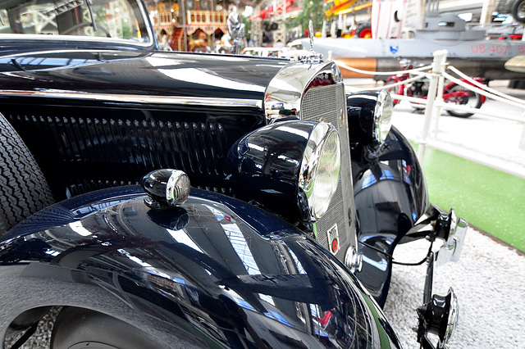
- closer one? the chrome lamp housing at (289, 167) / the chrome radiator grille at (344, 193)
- The chrome lamp housing.
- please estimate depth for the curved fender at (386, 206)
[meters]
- 1.82 m.
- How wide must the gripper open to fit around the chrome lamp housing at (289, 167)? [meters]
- 0.23 m.
